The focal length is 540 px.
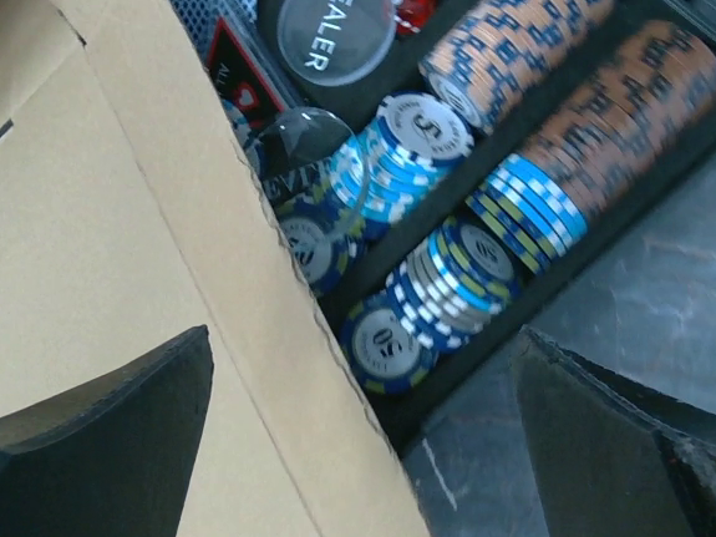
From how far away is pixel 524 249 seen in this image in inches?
7.40

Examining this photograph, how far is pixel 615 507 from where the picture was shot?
0.086 meters

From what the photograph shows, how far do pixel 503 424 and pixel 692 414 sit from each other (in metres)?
0.174

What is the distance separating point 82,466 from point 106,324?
7.13 inches

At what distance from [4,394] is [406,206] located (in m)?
0.232

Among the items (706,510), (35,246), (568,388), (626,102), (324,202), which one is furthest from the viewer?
(35,246)

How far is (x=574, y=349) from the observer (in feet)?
0.803

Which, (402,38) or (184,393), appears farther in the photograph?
(402,38)

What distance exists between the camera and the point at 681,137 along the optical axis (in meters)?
0.189

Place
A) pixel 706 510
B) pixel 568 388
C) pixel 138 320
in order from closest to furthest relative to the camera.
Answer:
pixel 706 510, pixel 568 388, pixel 138 320

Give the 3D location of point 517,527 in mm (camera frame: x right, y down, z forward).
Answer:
(74, 120, 245)

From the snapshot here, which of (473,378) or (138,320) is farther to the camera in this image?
(138,320)

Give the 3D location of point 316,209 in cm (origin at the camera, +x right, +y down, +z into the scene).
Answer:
(-1.6, -2.3, 21.5)

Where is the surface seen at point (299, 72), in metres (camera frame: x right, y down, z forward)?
(-0.024, -0.081, 0.224)

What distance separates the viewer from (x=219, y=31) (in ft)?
0.751

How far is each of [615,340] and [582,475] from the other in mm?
160

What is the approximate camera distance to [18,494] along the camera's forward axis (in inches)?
2.61

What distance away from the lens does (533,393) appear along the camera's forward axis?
12.8cm

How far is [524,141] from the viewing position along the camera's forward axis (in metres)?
0.199

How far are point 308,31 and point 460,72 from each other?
6.9cm

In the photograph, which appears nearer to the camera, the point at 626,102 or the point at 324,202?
the point at 626,102

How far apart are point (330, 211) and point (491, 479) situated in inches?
5.77

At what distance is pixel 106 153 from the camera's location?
0.786 feet
